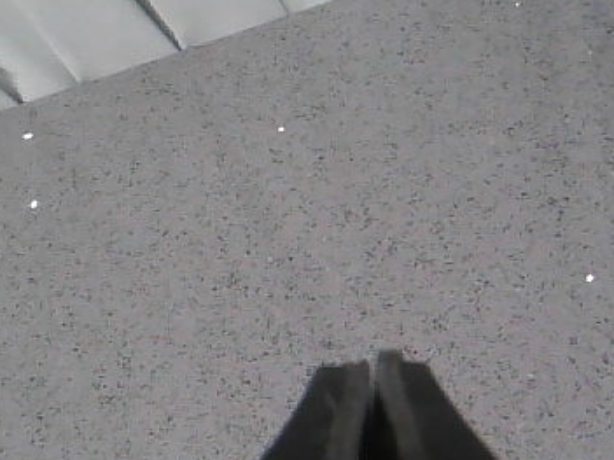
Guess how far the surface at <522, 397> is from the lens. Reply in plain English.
I'd estimate 0.411m.
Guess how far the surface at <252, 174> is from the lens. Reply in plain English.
I'd estimate 0.572m.
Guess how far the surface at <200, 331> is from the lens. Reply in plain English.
I'd estimate 0.508m.
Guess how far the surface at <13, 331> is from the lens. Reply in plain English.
I'd estimate 0.564m.
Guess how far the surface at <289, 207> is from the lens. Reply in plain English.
I'd estimate 0.542m.
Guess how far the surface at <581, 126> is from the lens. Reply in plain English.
I'd estimate 0.496m.
